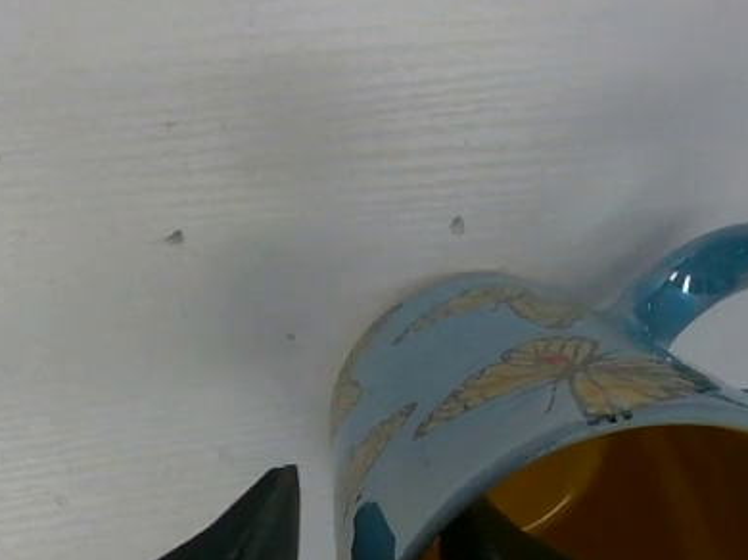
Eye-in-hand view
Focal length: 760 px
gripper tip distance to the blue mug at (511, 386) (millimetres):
37
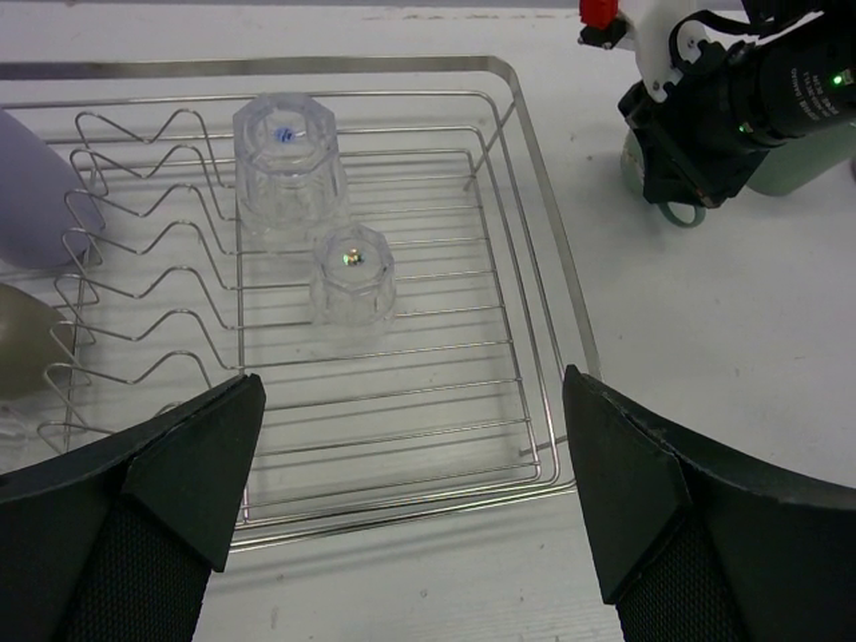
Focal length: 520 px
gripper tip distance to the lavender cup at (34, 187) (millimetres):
308
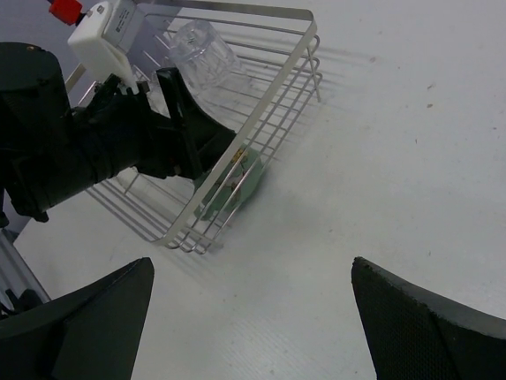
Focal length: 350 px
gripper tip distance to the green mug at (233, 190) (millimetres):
258
